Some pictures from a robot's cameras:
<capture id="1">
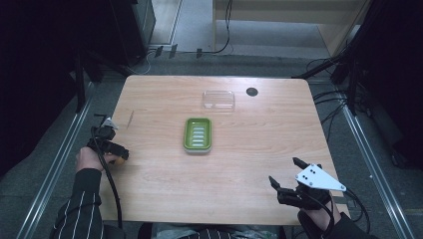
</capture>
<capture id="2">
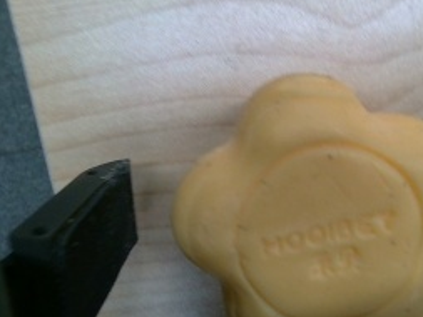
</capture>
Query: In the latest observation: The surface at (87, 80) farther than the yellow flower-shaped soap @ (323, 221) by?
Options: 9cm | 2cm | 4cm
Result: 4cm
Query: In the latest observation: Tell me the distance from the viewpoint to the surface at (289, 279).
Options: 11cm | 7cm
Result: 7cm
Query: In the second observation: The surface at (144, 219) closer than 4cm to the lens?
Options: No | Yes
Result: No
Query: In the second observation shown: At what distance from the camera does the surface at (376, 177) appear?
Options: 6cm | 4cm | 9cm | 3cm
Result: 6cm
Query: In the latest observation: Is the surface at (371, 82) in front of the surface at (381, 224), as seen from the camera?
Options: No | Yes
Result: No
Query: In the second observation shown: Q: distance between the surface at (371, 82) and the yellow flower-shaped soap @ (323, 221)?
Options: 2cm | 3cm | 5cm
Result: 5cm
